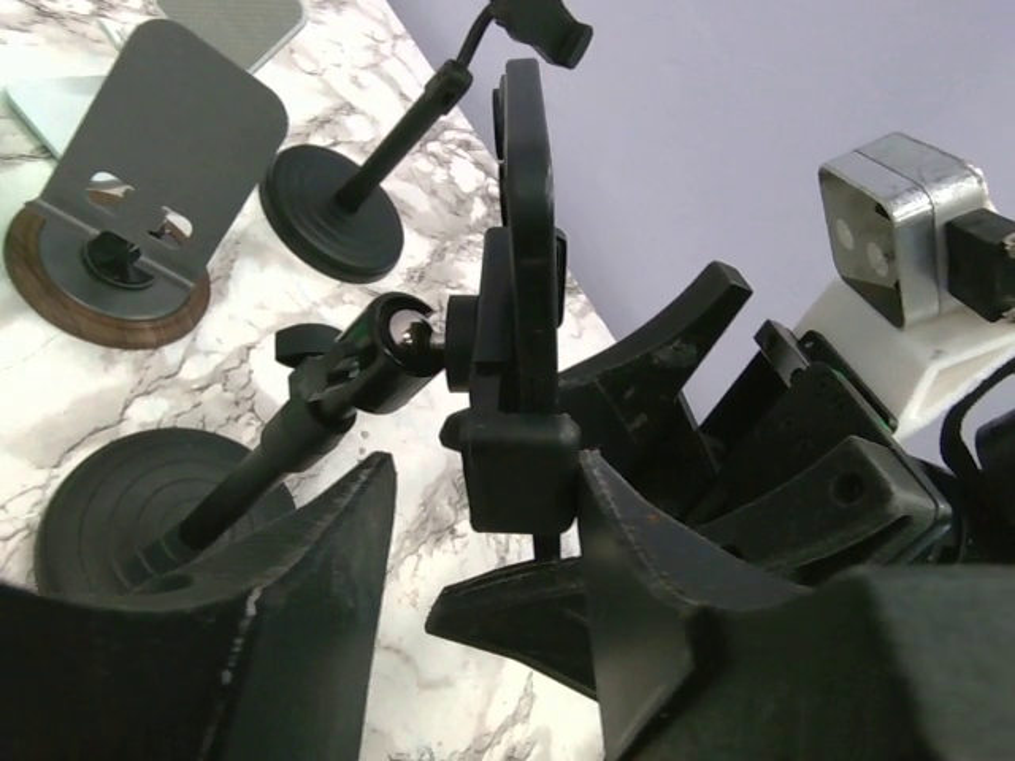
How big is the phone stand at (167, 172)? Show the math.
True span ~ 15.0 cm
Endpoints: (66, 332), (236, 66)
Span in the image = sqrt((236 - 66)**2 + (332 - 66)**2) = 316 px
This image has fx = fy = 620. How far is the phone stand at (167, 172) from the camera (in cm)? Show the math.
Depth = focal length * true span / span in the image = 620 * 15.0 / 316 = 29.4 cm
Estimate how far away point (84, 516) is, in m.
0.26
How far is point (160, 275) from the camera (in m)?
0.27
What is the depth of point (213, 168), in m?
0.28
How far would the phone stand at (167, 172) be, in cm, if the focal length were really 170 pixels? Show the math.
Depth = focal length * true span / span in the image = 170 * 15.0 / 316 = 8.1 cm
